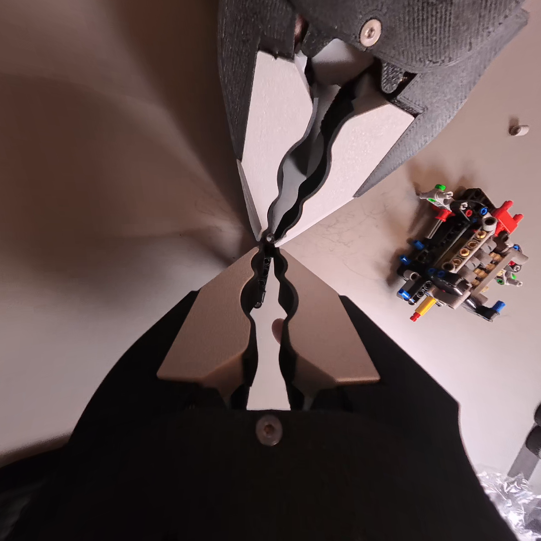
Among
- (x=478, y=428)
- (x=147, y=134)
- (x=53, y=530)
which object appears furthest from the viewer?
(x=478, y=428)

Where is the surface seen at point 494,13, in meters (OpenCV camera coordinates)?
(0.064, -0.073, 0.064)

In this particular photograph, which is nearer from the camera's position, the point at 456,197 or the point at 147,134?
the point at 147,134

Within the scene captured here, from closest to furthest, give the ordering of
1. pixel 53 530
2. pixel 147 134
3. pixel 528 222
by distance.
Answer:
pixel 53 530
pixel 147 134
pixel 528 222

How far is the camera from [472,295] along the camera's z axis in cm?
17.5

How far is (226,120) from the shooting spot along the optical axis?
5.76 inches

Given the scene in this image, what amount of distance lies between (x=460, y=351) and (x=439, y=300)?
10.6 centimetres

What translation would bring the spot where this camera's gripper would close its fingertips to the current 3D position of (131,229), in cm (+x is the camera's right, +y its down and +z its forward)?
(-9.4, -1.3, 0.1)

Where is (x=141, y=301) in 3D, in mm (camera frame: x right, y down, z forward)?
(-95, 23, 167)

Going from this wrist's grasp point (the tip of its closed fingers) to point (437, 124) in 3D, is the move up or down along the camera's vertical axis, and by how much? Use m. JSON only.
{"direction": "up", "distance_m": 0.044}

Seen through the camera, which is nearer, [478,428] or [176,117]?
[176,117]

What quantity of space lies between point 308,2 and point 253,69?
0.024m

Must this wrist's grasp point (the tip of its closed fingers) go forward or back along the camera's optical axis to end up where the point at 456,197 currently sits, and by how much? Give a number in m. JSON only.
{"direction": "forward", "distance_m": 0.036}

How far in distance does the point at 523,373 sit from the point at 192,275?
1.240 ft

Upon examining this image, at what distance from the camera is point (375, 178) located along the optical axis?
0.363 ft

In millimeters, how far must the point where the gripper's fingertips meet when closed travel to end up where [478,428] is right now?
346

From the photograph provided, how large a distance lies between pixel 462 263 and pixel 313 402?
0.172 meters

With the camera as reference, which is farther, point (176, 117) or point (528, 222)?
point (528, 222)

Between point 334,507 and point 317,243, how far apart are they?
6.09 inches

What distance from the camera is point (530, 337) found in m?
0.247

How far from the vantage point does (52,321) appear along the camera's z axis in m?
0.159

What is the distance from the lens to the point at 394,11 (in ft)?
0.215

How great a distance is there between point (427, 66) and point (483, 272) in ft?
0.548

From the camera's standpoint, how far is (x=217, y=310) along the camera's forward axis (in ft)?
0.285

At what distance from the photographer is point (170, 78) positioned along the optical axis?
0.445ft

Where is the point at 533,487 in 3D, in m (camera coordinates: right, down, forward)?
(0.383, 0.315, 0.330)

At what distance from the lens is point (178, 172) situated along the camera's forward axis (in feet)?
0.490
